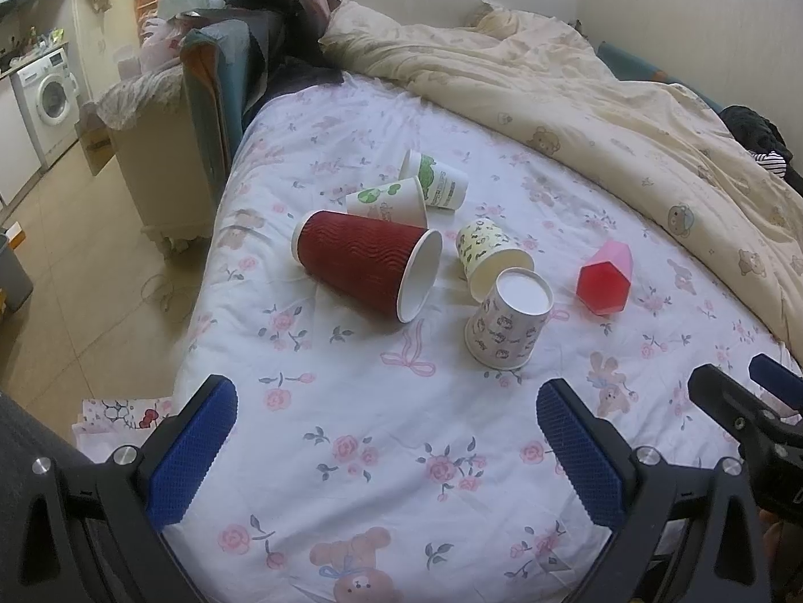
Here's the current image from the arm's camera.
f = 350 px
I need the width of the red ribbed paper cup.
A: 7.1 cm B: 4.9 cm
A: 7.1 cm
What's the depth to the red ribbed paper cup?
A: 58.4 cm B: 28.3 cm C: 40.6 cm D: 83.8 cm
B: 28.3 cm
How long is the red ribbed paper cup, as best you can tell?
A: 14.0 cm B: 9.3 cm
A: 14.0 cm
